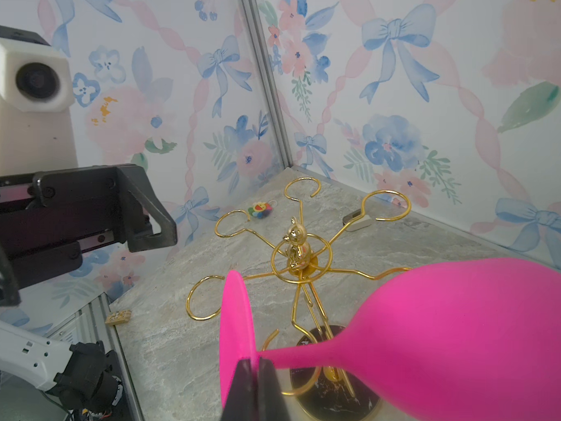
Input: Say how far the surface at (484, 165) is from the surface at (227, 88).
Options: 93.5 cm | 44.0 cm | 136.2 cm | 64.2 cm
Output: 64.2 cm
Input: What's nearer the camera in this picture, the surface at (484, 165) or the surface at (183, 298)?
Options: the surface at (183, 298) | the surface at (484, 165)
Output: the surface at (484, 165)
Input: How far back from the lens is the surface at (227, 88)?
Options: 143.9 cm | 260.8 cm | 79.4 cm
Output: 79.4 cm
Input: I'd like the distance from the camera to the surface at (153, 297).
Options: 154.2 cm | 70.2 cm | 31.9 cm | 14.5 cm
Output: 70.2 cm
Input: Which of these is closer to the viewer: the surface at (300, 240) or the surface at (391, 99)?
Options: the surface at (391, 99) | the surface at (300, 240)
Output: the surface at (300, 240)
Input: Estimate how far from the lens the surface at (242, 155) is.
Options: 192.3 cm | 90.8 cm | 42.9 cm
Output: 90.8 cm
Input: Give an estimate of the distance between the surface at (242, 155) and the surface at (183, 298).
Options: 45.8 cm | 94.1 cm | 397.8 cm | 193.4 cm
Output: 45.8 cm
